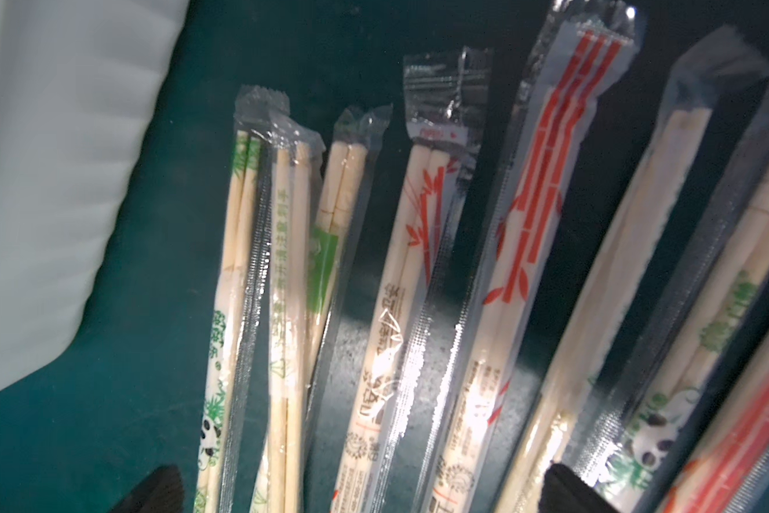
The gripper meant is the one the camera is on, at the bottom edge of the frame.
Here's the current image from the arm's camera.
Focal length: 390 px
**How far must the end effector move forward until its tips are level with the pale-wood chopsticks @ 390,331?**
approximately 46 mm

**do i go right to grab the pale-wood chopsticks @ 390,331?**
yep

